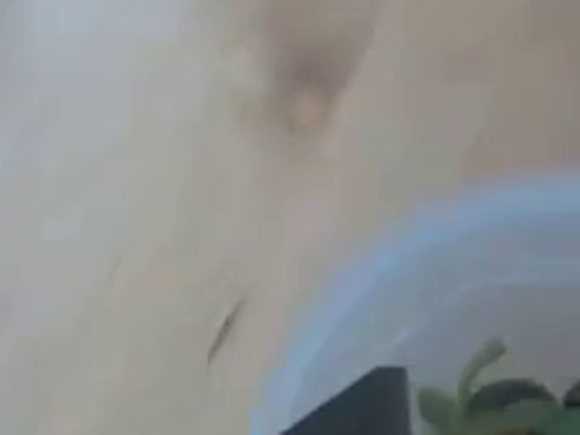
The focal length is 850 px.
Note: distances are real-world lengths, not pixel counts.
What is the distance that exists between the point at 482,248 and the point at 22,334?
0.571 ft

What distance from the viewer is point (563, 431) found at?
0.16 metres

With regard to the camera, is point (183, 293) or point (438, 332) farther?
point (183, 293)

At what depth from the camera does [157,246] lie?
279 mm

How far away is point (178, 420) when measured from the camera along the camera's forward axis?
247 millimetres

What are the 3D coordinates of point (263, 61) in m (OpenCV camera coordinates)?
(-0.007, -0.053, 0.303)

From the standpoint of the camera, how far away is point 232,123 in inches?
11.56

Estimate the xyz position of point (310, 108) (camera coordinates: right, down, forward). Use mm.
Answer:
(8, -35, 286)

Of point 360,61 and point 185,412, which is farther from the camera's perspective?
point 360,61

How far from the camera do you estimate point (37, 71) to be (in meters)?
0.34

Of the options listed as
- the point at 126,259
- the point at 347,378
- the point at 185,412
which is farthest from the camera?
the point at 126,259

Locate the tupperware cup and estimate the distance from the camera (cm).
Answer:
(563,272), 15.5 cm

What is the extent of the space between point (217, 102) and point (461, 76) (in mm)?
83

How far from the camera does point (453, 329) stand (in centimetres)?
15.8

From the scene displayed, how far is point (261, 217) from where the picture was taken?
0.27 metres

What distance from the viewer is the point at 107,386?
26.0 centimetres

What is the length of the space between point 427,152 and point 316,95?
0.153ft

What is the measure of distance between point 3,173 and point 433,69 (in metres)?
0.15
